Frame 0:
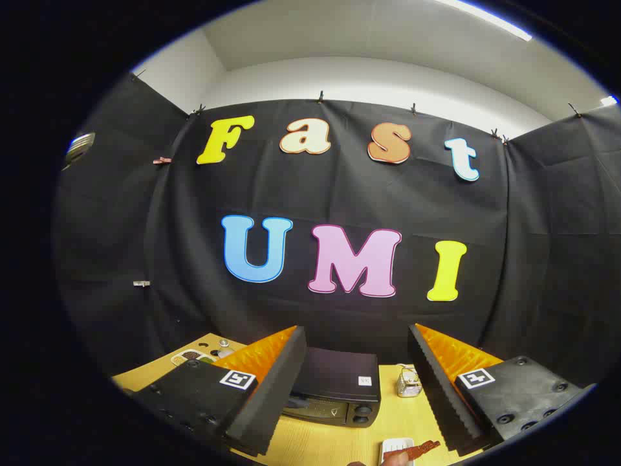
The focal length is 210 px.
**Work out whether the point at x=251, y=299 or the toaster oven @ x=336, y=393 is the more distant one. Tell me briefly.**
The point at x=251, y=299 is the farther one.

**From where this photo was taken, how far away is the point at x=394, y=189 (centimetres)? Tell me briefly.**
Roughly 81.7 cm from the viewpoint.

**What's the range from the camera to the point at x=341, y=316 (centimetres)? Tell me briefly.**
I'd estimate 78.5 cm.

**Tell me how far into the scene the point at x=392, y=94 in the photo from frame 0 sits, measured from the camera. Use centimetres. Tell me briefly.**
Roughly 87.8 cm from the viewpoint.

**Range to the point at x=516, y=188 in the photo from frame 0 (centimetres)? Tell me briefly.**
Somewhere near 67.5 cm.

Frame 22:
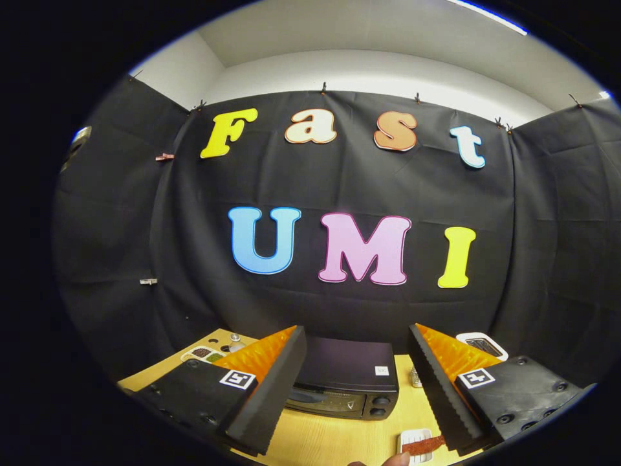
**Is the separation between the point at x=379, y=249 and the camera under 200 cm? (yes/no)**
Yes.

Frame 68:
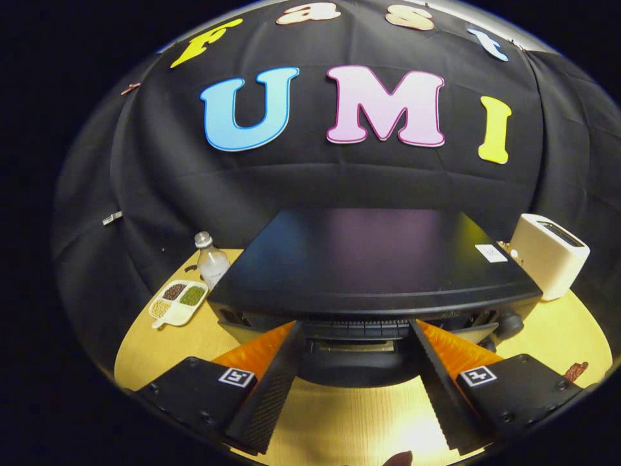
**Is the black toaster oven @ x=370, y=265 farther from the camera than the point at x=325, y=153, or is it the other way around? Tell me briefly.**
The farther one is the point at x=325, y=153.

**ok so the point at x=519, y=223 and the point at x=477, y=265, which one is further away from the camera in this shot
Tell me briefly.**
The point at x=519, y=223 is further away.

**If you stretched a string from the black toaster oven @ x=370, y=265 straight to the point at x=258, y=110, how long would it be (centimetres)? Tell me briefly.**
It comes to 60.6 cm.

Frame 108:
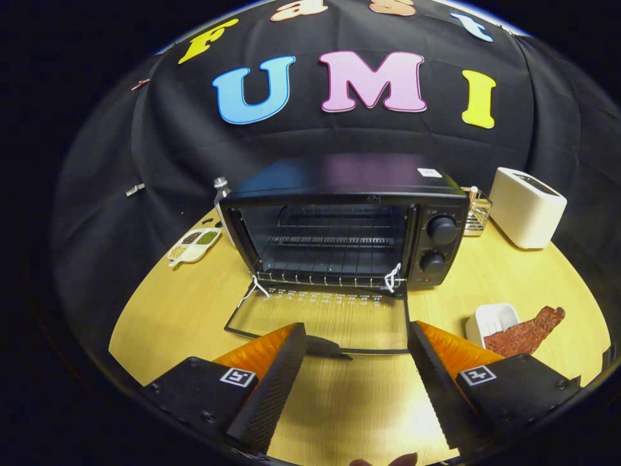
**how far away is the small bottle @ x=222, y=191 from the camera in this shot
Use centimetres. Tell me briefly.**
Close to 42.9 cm.

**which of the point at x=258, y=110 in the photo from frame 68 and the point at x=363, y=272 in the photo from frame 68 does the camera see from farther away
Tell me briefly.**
That would be the point at x=258, y=110 in the photo from frame 68.

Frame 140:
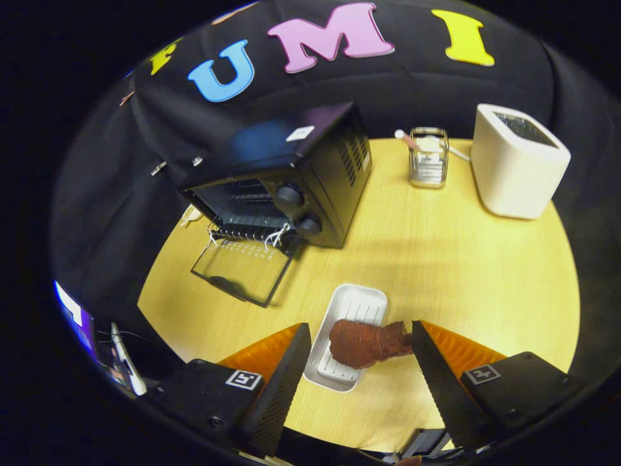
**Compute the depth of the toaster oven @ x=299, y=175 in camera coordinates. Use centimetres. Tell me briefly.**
It's 23.2 cm away.

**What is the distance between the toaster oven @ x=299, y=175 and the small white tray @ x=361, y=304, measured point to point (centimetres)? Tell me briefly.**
19.8 cm or so.

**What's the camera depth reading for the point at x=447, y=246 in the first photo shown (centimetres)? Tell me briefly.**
74.8 cm from the camera.

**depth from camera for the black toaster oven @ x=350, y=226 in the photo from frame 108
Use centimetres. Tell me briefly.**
Roughly 42.6 cm from the viewpoint.

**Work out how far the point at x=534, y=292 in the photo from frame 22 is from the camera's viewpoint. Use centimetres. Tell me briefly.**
About 54.5 cm from the camera.

